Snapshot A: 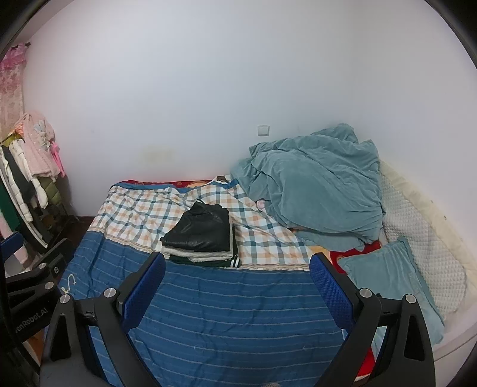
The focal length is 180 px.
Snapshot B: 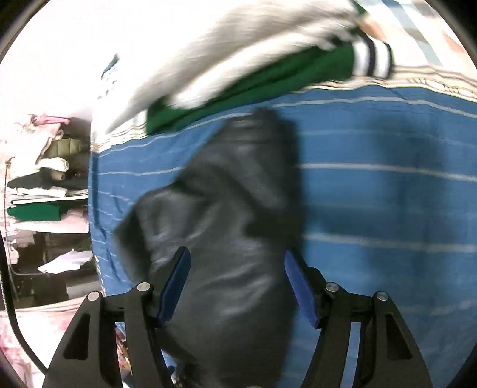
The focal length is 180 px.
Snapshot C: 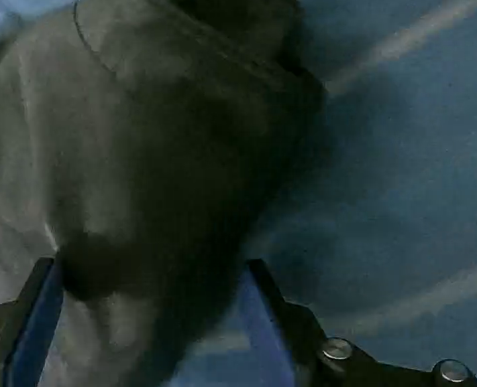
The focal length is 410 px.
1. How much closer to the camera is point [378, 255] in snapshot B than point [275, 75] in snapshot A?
88.8 cm.
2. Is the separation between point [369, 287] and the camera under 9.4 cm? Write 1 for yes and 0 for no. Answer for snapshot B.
0
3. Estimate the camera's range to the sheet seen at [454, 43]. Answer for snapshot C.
Roughly 11.8 cm.
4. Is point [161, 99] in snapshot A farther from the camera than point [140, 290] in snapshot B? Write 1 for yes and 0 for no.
1
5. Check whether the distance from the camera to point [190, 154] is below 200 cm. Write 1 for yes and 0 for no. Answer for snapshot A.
1
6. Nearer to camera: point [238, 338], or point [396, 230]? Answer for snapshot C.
Point [396, 230].
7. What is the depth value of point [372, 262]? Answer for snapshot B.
Roughly 13.7 cm.
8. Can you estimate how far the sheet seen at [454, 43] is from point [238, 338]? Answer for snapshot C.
Roughly 15.1 cm.
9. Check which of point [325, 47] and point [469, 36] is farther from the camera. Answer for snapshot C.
Point [325, 47].
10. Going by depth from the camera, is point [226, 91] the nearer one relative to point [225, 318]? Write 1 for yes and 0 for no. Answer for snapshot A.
0
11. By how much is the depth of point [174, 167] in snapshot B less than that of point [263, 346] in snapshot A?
29.9 cm.
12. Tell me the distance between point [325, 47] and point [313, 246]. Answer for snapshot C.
Roughly 7.4 cm.
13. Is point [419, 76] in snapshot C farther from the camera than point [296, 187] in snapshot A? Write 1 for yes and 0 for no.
0
